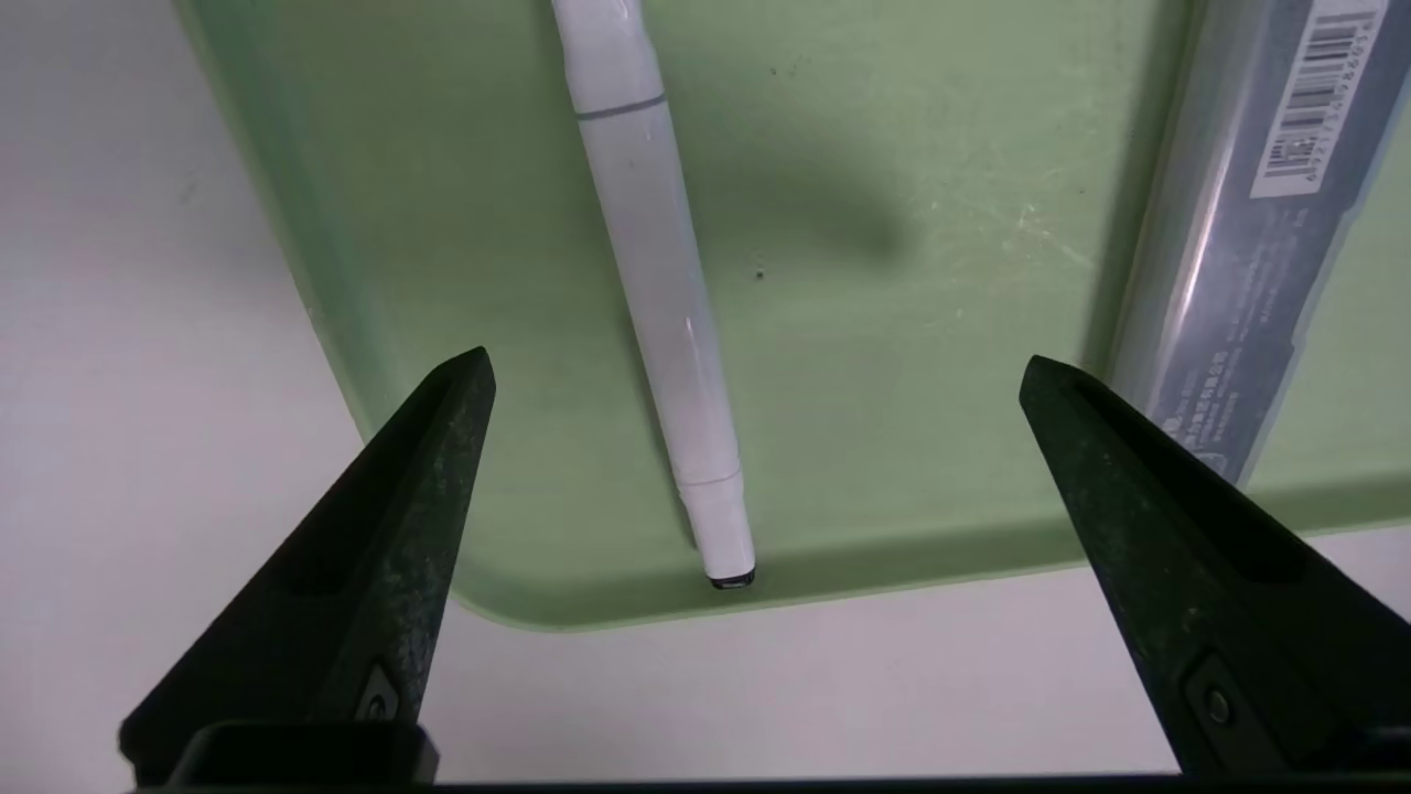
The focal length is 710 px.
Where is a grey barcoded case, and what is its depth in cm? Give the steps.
Pixel: (1235, 275)
Edge pixels: (1157, 178), (1339, 250)
Size in the image = √((1339 - 1157)² + (250 - 178)²) = 196 px
Actual size ≈ 3.9 cm
Distance from the camera = focal length × actual size / size in the image = 710 × 3.9 / 196 = 14.1 cm
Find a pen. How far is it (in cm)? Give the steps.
Pixel: (652, 254)
Edge pixels: (626, 298), (703, 278)
Size in the image = √((703 - 626)² + (298 - 278)²) = 80 px
Actual size ≈ 1.5 cm
Distance from the camera = focal length × actual size / size in the image = 710 × 1.5 / 80 = 13.3 cm
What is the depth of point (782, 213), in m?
0.145
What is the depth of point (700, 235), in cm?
14.6
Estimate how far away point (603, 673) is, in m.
0.217
